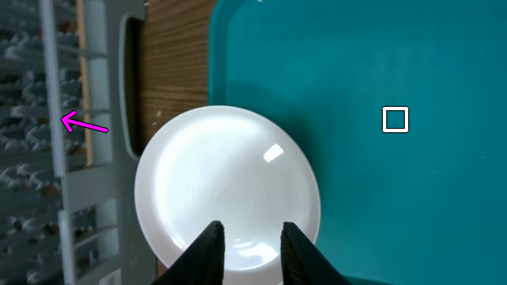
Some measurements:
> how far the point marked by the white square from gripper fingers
19.6 cm away.
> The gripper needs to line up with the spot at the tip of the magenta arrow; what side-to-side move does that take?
Probably 15.6 cm to the left.
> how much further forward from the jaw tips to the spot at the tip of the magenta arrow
The spot at the tip of the magenta arrow is 12.6 cm ahead.
